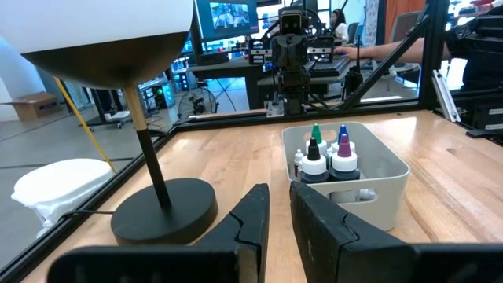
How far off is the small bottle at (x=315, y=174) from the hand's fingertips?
18.9 centimeters
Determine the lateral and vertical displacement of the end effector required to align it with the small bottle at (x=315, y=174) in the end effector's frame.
5.9 centimeters to the right and 7.5 centimeters down
